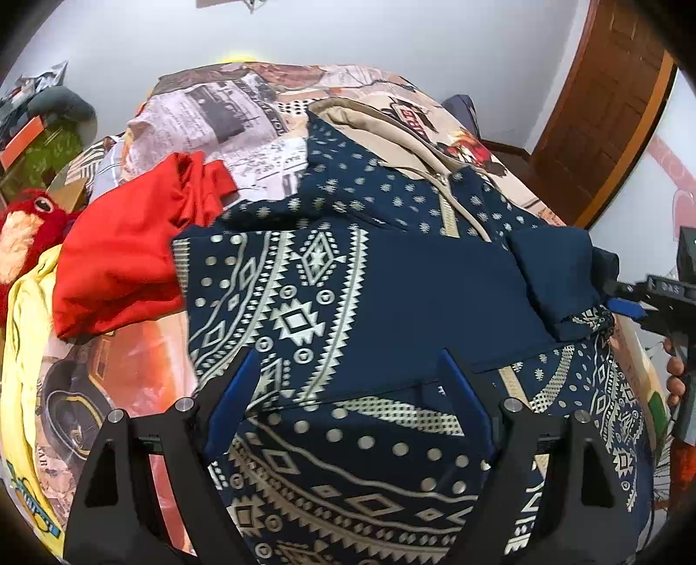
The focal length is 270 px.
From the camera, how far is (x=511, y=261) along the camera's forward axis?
0.239m

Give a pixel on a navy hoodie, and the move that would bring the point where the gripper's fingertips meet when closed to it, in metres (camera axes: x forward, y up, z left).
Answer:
(391, 278), offset (0.078, 0.037, -0.034)

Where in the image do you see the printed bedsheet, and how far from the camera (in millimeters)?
[226,117], 367 millimeters

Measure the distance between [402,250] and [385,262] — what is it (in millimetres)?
21

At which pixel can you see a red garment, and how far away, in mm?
[126,260], 182 mm

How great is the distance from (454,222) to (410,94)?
0.456 m

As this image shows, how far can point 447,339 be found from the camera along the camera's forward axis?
18.4 centimetres

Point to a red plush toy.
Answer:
(26, 226)

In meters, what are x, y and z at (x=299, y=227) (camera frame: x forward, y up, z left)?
(0.235, 0.049, 0.044)

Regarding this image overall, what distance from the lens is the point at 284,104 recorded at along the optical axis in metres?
0.449

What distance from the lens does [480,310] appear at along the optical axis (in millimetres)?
204

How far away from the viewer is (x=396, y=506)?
99 mm

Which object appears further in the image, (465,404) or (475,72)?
(475,72)

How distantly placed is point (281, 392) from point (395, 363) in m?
0.076

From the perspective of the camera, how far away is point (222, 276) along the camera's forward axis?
0.203 metres

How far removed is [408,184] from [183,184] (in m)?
0.256

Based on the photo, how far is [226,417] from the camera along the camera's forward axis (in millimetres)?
73

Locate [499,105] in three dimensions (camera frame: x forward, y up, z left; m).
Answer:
(1.286, 1.179, -1.009)

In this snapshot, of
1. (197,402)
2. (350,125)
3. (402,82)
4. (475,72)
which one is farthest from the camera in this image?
(475,72)

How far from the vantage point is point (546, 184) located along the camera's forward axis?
1.500 meters

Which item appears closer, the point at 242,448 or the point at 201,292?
the point at 242,448
